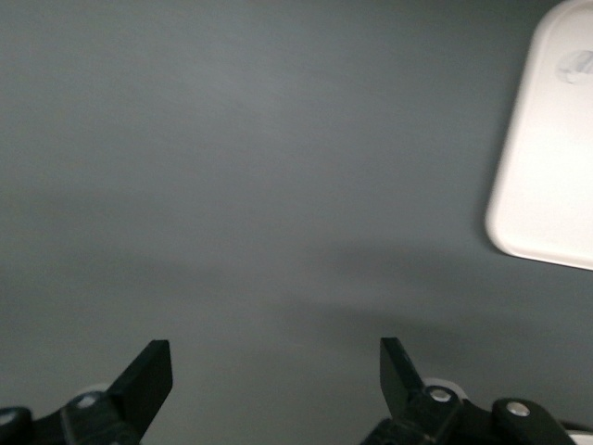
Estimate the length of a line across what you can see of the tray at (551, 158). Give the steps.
True span ≈ 21.3 cm
Edge pixels: (539, 23), (539, 260)
Apparent span = 260 - 23 = 237 px
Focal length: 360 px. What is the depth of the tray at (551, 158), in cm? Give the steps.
Distance = focal length * true span / apparent span = 360 * 21.3 / 237 = 32.4 cm
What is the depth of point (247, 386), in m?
0.40
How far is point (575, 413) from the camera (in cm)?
36.4
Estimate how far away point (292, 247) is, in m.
0.37
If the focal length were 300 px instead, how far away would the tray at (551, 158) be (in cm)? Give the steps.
Distance = focal length * true span / apparent span = 300 * 21.3 / 237 = 27.0 cm
